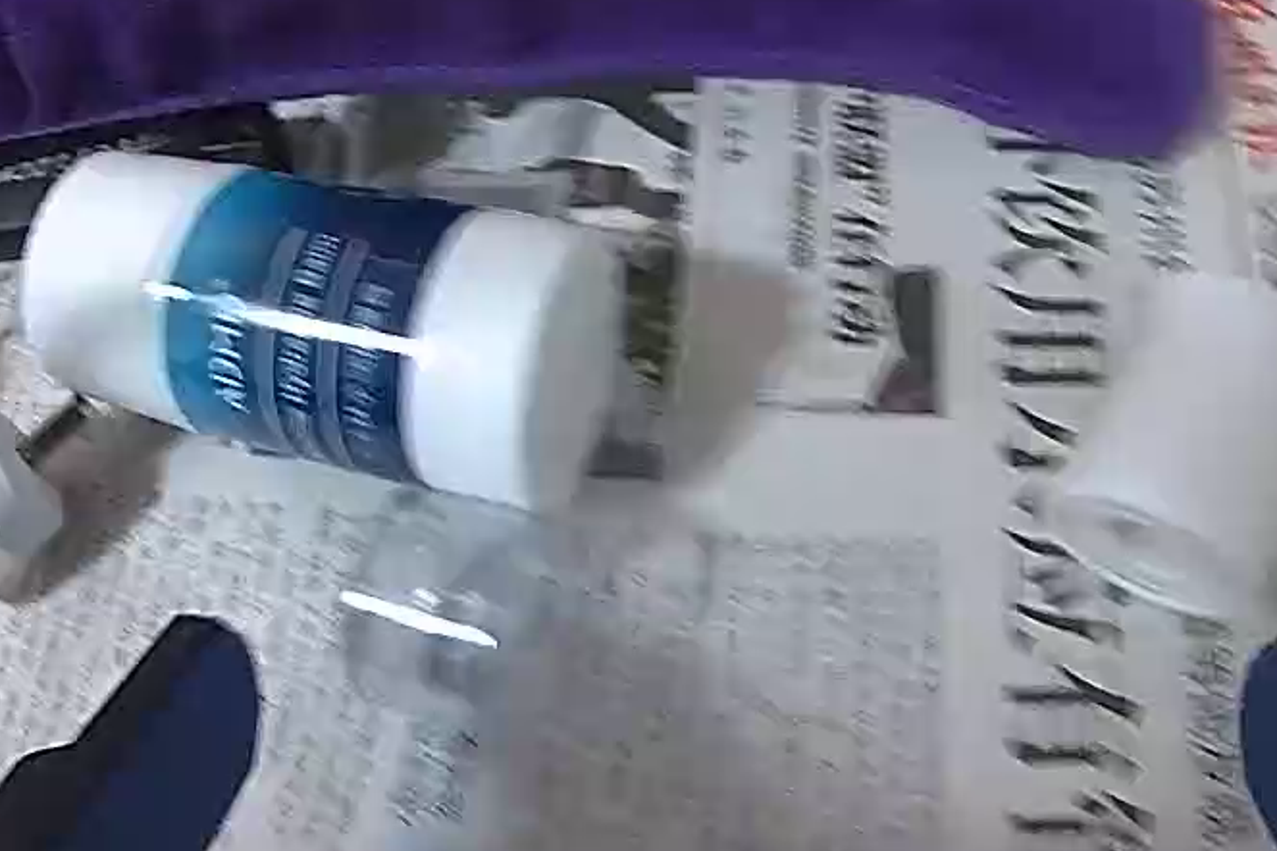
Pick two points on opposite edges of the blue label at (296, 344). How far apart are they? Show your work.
True size ≈ 3.2 cm
Endpoints: (276, 450), (327, 187)
Size in pixels = √((327 − 276)² + (450 − 187)²) = 268 px
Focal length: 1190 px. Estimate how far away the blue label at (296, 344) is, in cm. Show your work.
Depth = focal length × true size ÷ size in pixels = 1190 × 3.2 ÷ 268 = 14.2 cm
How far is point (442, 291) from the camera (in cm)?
12.8
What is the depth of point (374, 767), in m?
0.13
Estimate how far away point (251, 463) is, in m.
0.16
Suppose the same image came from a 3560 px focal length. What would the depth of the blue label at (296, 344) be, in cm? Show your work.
Depth = focal length × true size ÷ size in pixels = 3560 × 3.2 ÷ 268 = 42.5 cm
